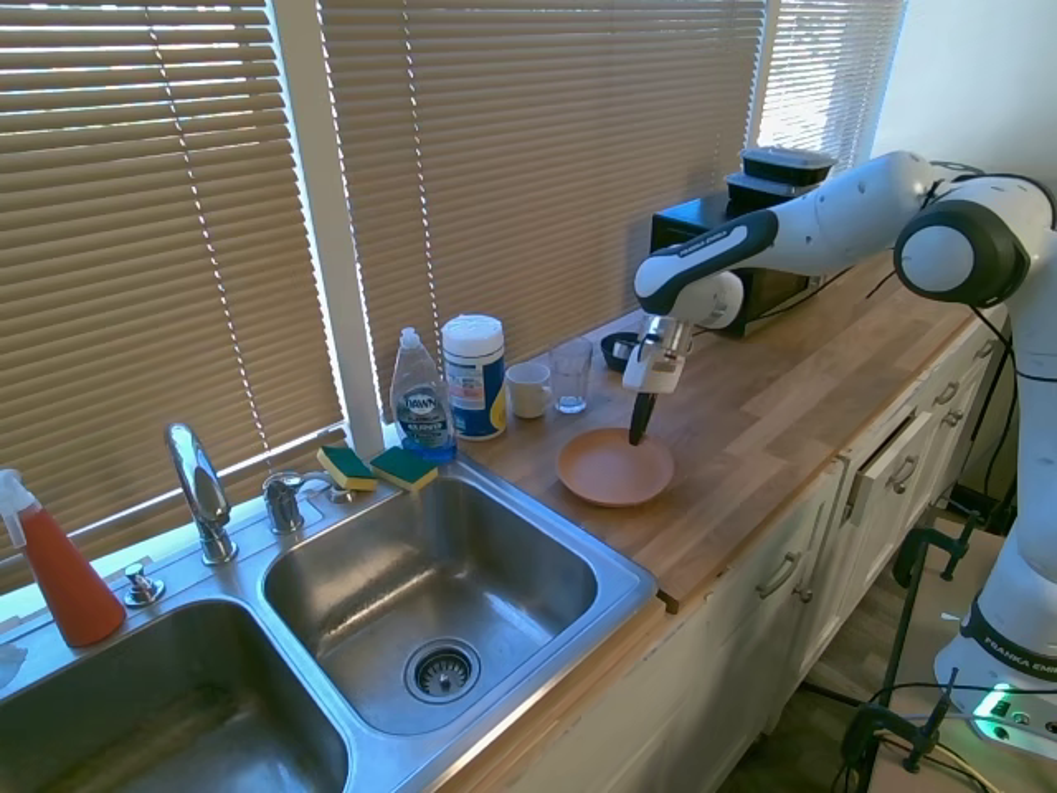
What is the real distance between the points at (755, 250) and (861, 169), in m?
0.148
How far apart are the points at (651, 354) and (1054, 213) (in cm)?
52.8
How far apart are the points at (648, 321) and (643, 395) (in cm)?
12.7
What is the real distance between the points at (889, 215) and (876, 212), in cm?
1.4
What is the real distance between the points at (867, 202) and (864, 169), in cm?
4.3
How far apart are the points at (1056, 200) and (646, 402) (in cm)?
60.4
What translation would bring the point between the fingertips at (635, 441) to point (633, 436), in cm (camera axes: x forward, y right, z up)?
-0.8, -0.4, 0.9
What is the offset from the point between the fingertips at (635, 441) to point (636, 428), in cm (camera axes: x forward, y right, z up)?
-1.5, 0.1, 2.4
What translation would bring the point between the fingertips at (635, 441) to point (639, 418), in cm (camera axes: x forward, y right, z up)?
-2.1, 0.5, 4.2
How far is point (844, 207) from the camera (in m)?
0.785
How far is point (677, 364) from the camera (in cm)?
120.8
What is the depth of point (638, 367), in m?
1.069
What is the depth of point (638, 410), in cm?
115.4
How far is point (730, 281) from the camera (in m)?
1.022
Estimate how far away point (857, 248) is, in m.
0.804
